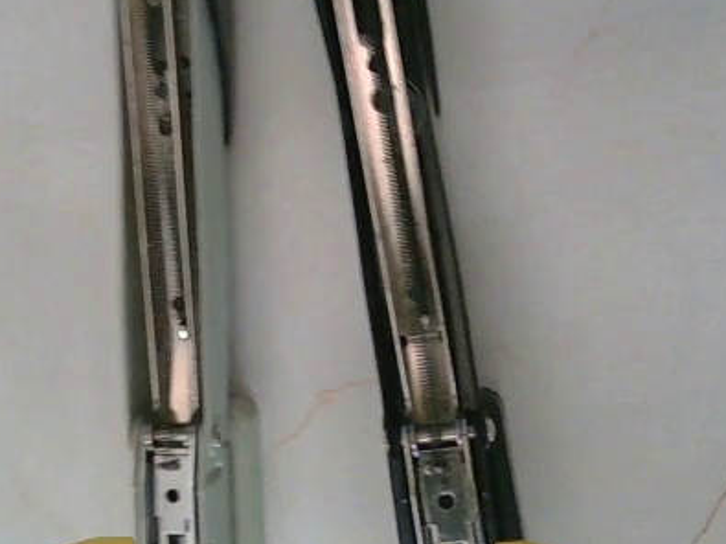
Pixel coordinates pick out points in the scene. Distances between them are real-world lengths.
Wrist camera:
the spot at (x=199, y=331) ↔ the spot at (x=322, y=465) distance: 5.5 cm.
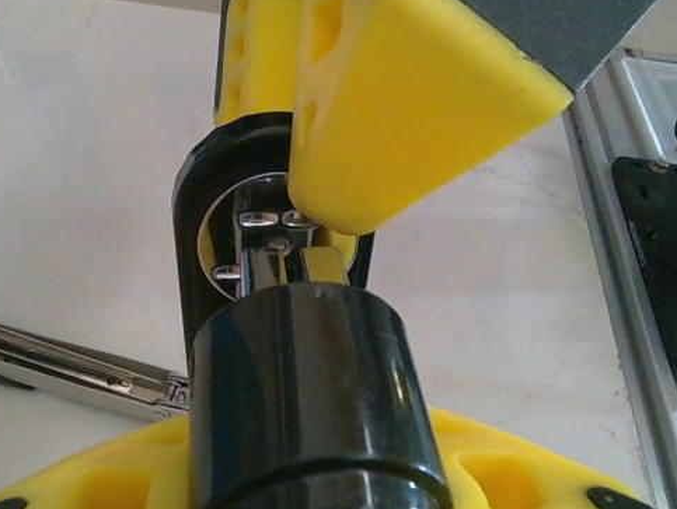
the spot at (x=156, y=300) ↔ the spot at (x=142, y=501) distance: 28.9 cm.
